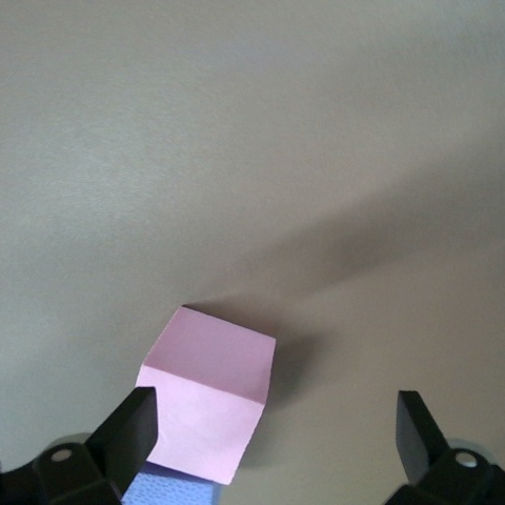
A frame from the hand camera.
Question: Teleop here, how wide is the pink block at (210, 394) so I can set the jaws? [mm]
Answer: 62 millimeters

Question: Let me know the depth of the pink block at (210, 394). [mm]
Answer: 196 millimeters

